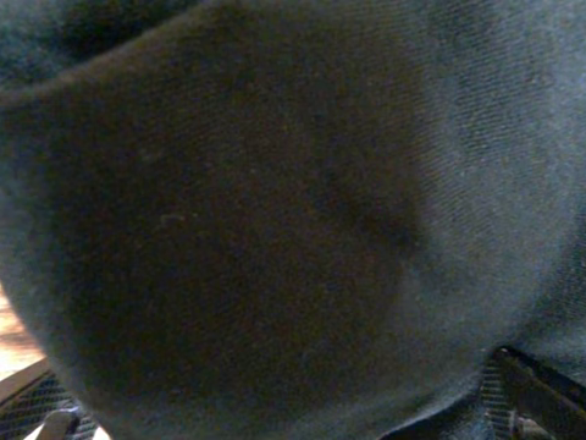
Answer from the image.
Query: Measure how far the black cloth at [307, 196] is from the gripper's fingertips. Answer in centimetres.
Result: 4.1 cm.
